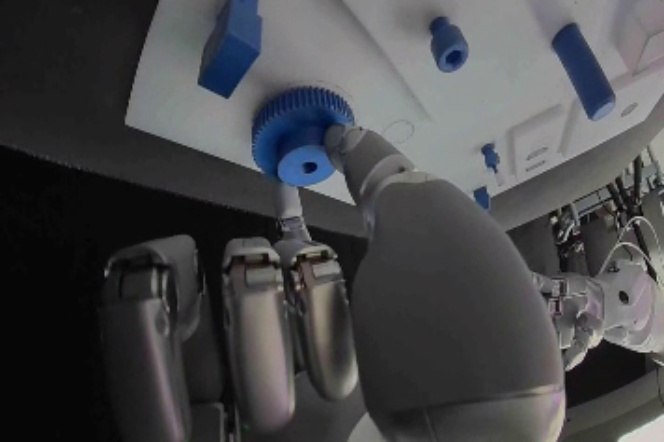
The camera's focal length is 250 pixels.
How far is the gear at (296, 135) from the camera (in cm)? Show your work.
True size ≈ 4.6 cm
Opposite edges: (279, 178), (317, 87)
Size in the image = √((317 - 279)² + (178 - 87)²) = 99 px
Depth = focal length × true size / size in the image = 250 × 4.6 / 99 = 11.6 cm
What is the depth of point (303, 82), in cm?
10.9
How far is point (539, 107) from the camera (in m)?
0.161
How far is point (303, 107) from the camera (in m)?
0.108
